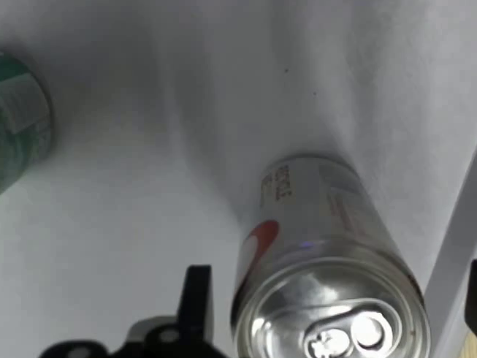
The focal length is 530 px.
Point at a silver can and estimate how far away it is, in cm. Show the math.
Location: (332, 285)
Endpoints: (238, 284), (412, 274)
Span in pixels = √((412 - 238)² + (284 - 274)²) = 174 px
Actual span ≈ 4.8 cm
Depth = focal length · actual span / span in pixels = 530 · 4.8 / 174 = 14.6 cm
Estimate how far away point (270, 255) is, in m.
0.151
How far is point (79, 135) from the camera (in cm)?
23.4
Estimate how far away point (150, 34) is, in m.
0.218
